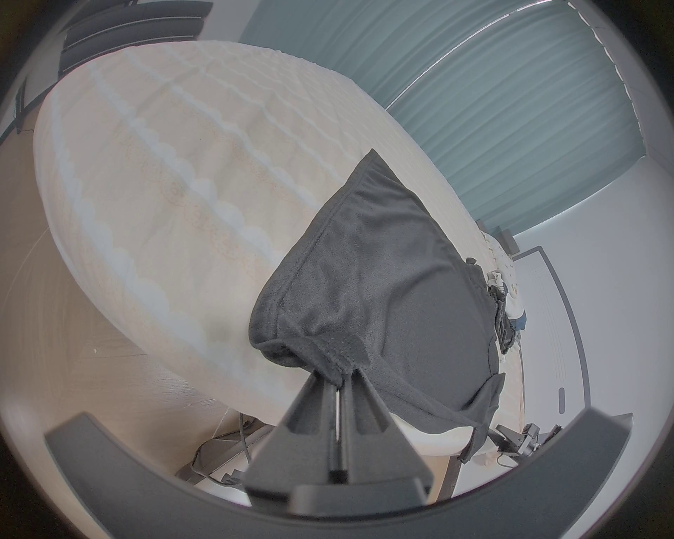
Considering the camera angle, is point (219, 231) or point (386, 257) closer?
point (219, 231)

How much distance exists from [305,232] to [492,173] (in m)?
1.870

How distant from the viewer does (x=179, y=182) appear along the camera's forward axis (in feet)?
0.326

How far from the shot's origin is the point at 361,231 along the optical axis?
196 millimetres

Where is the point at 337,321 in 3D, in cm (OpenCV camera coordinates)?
(0.1, 3.8, 13.3)

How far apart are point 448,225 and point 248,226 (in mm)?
581

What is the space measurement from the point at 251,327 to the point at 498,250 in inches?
64.46

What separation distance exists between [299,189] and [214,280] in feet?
0.397

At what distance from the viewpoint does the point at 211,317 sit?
0.093 meters

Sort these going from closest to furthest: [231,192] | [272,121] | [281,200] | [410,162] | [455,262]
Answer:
[231,192] → [281,200] → [272,121] → [455,262] → [410,162]

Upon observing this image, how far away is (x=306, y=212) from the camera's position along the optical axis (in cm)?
16.8

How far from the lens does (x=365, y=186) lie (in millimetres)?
245

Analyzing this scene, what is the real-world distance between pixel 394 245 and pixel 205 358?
22.3 cm

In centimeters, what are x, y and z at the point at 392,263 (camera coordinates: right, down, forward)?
(6.6, -0.8, 20.8)

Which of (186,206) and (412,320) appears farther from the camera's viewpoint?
(412,320)

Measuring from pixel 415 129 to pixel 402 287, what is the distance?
5.178ft

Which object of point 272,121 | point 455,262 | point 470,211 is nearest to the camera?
point 272,121

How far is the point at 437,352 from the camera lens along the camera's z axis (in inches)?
8.43

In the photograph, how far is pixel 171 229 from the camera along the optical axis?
0.090 m

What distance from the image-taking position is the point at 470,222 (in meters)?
0.971

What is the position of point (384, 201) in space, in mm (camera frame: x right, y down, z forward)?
(74, -104, 263)

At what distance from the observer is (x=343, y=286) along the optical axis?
5.93 inches

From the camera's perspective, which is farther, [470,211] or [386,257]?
[470,211]
